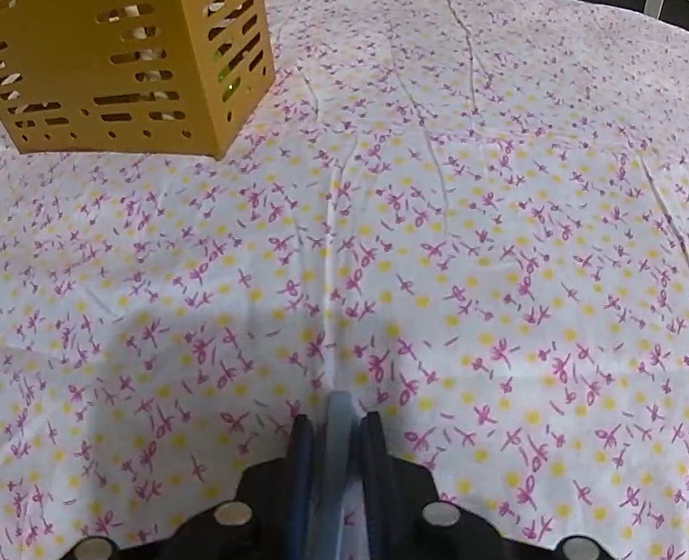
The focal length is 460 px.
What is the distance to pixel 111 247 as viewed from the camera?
17.0 cm

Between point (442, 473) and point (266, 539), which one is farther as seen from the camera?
point (442, 473)

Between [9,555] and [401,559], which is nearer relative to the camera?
[401,559]

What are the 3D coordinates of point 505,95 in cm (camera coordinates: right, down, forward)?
(8.2, -9.5, 21.1)

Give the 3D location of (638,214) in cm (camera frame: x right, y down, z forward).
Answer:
(12.3, -2.9, 16.2)

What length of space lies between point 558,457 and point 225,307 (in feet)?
0.374

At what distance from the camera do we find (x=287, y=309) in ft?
0.482

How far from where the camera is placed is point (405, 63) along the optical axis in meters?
0.233

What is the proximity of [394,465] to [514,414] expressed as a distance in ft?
0.157

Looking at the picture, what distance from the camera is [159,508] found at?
0.365ft

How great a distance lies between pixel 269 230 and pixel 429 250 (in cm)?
5.8

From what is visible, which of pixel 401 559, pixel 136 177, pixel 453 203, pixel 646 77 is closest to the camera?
pixel 401 559

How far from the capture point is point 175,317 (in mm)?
148

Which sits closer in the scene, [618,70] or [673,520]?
[673,520]

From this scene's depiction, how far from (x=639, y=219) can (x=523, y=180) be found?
53 mm

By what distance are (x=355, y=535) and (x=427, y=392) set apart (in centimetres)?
4.5

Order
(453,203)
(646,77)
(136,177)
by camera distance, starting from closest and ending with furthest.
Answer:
(453,203), (136,177), (646,77)

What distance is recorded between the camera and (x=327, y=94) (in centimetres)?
21.8

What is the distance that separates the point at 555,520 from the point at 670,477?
0.137 feet

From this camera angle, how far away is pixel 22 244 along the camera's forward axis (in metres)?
0.174

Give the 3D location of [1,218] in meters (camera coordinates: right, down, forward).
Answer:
(-0.176, -0.034, 0.186)

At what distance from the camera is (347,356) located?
136 millimetres

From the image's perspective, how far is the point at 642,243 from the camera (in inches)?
6.02
